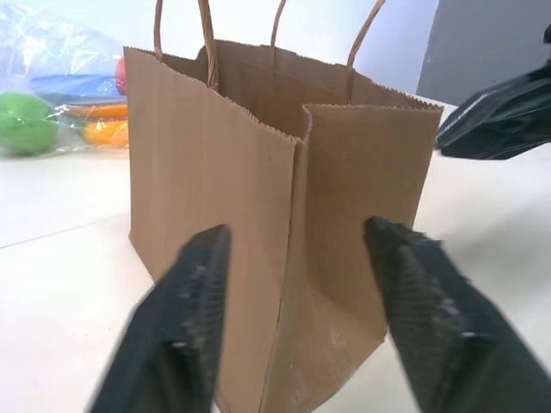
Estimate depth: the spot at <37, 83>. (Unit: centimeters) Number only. 44.5
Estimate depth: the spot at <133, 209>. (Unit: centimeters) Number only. 28.2
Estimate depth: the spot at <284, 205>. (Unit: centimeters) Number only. 10.7
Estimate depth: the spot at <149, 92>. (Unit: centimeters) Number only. 20.7
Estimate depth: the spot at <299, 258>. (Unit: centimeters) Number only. 11.6
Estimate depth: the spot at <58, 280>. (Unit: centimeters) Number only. 25.2
